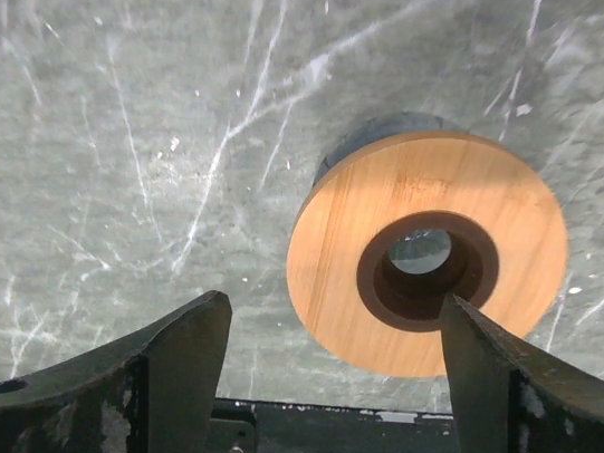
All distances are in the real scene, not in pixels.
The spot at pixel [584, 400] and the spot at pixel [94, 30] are 28.6 cm apart.
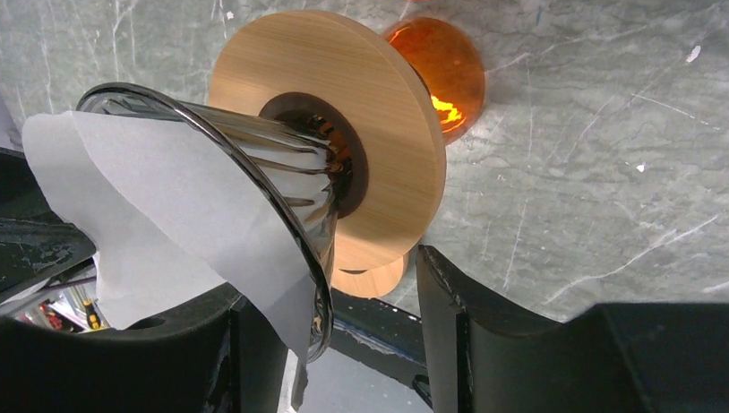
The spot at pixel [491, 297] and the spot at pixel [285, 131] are 8.8 cm apart.
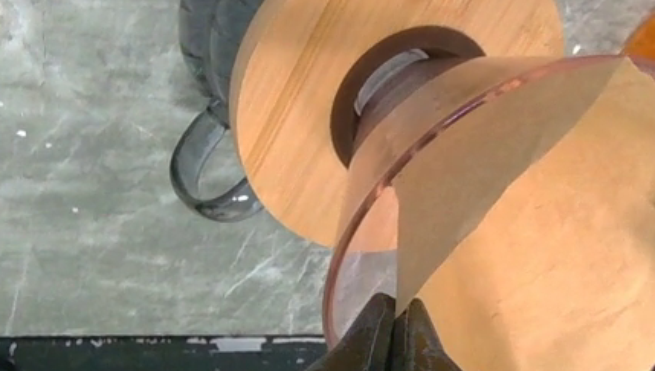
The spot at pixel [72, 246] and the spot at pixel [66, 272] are 1.6 cm apart.
